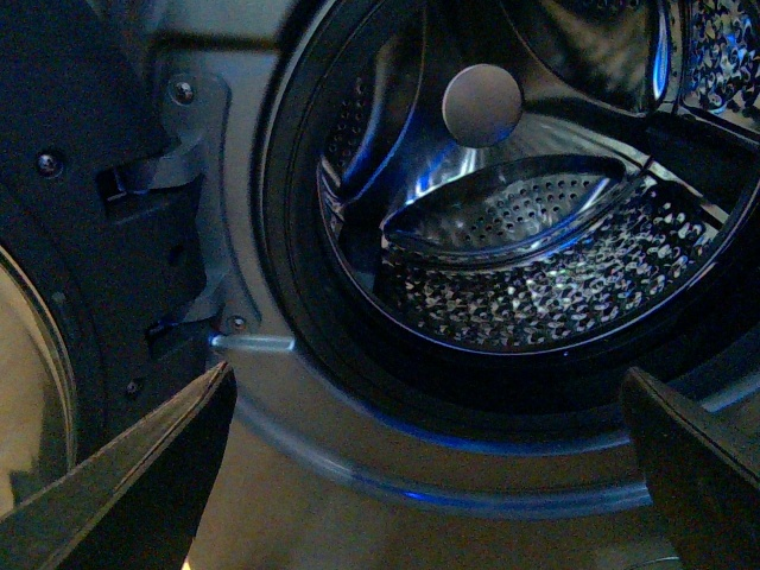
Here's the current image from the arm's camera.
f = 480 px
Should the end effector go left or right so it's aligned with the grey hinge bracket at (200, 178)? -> left
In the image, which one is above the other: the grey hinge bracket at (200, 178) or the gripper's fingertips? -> the grey hinge bracket at (200, 178)
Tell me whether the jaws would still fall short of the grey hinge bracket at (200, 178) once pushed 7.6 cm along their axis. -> yes
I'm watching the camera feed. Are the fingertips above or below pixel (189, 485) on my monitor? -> above
